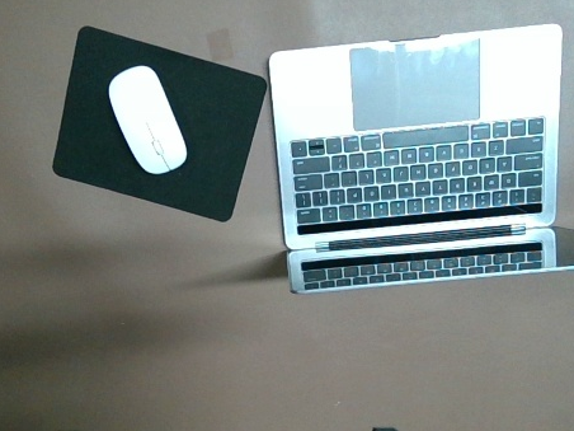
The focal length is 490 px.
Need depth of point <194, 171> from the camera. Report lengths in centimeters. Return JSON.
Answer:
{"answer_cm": 54.4}
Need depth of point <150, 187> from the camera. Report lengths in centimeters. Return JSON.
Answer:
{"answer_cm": 54.5}
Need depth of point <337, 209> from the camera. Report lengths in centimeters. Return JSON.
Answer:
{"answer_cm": 55.1}
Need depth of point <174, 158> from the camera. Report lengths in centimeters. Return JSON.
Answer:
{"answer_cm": 52.5}
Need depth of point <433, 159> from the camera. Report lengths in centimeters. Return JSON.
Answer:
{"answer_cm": 54.6}
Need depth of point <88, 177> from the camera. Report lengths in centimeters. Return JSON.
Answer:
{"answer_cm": 54.1}
